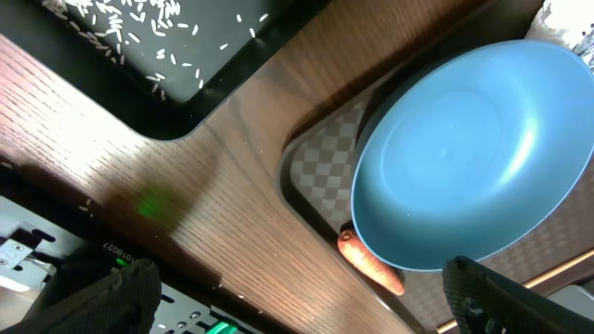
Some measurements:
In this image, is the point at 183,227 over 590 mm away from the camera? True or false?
False.
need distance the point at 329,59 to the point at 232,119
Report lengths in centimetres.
8.3 cm.
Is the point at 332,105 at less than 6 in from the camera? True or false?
False.
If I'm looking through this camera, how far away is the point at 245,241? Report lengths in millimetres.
287 mm.
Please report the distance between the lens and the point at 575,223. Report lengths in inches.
14.1 in.
